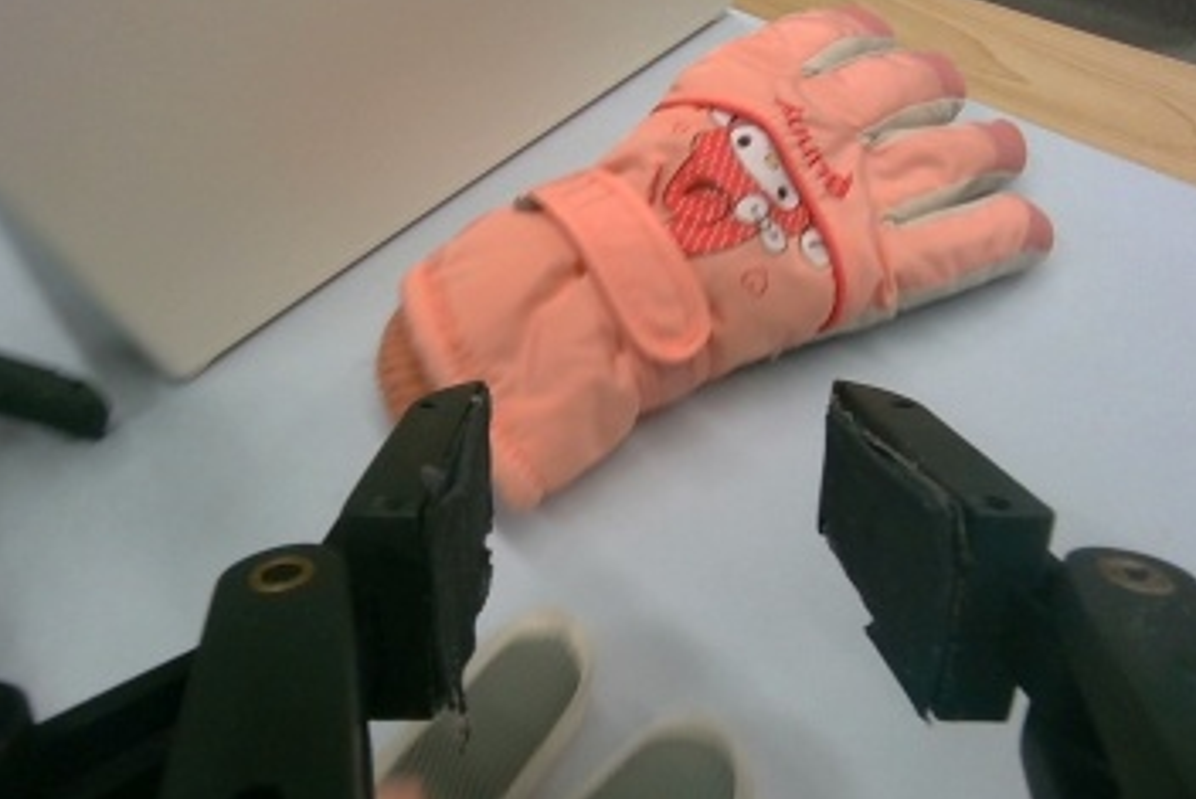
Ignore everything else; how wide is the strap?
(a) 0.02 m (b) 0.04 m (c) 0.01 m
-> a
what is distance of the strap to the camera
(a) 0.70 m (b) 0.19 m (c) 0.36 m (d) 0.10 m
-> b
